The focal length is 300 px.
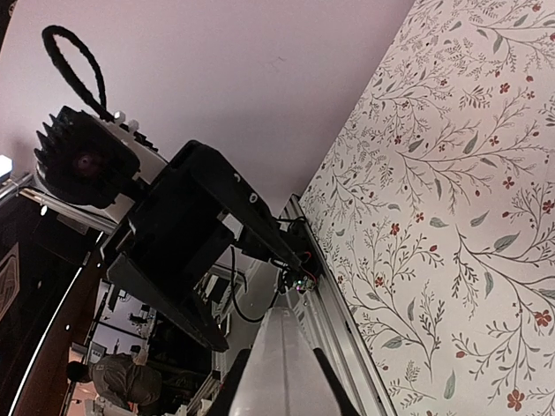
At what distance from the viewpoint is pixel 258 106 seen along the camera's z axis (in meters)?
0.70

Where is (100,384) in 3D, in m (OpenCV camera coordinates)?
(-1.576, 1.574, 2.040)

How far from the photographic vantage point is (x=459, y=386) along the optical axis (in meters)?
0.22

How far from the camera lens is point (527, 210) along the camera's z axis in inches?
8.90

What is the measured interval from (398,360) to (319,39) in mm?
675

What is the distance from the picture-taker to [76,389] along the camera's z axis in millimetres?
2411

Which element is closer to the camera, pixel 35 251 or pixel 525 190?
pixel 525 190

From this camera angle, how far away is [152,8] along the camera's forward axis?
54.9cm

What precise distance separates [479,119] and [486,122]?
0.01m

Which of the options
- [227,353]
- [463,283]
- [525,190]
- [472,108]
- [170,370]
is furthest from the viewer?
[170,370]

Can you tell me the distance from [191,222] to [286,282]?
481 mm

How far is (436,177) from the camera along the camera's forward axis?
0.36 meters

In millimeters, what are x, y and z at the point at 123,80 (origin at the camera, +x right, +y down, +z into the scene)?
(-370, -305, 614)

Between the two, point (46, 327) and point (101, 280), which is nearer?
point (46, 327)

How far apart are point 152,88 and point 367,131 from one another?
50.0 cm

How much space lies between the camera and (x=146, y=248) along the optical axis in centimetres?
17.7

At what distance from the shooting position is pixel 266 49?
638 millimetres

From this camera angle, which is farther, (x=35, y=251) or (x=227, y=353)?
(x=35, y=251)

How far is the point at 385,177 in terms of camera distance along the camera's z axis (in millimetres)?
471

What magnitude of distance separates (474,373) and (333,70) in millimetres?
680

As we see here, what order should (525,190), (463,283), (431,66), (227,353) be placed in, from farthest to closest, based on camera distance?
(227,353), (431,66), (463,283), (525,190)

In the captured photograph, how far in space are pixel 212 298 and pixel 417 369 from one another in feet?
2.78

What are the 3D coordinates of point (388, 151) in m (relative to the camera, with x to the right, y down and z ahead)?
(0.190, -0.097, 0.487)
